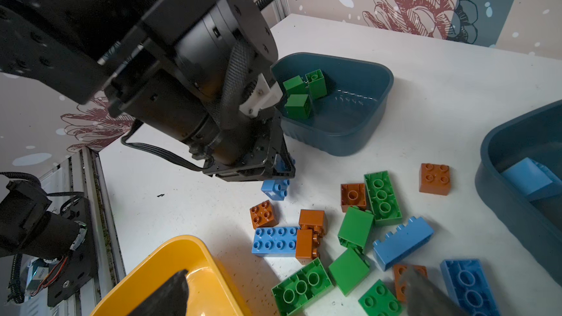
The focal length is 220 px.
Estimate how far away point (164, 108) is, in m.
0.16
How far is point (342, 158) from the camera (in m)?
0.36
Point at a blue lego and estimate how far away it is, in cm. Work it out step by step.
Position in the image: (532, 178)
Opposite edges: (517, 163), (551, 197)
Size in pixels = √((551 - 517)² + (197 - 163)²) = 48 px
Physical size ≈ 5.0 cm
Distance from the camera = focal length · physical size / size in pixels = 220 · 5.0 / 48 = 22.9 cm
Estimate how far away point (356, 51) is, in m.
0.52
